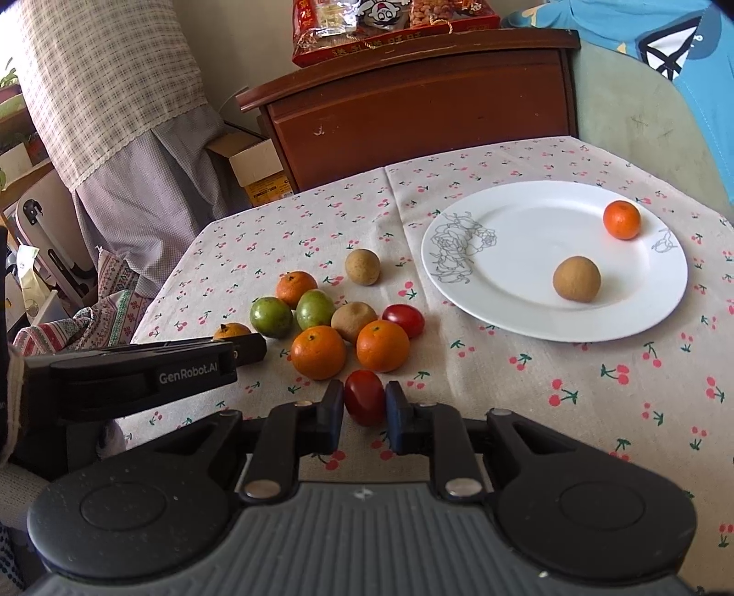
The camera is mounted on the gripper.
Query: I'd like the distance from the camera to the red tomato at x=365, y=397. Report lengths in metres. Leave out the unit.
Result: 0.135
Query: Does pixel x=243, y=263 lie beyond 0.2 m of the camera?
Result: Yes
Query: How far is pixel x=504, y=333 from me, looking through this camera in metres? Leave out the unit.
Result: 0.186
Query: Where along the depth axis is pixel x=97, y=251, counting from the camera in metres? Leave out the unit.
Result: 0.565
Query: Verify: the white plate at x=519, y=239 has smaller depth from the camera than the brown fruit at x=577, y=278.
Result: No
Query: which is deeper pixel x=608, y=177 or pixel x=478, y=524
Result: pixel x=608, y=177
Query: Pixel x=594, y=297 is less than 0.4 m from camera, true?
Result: Yes
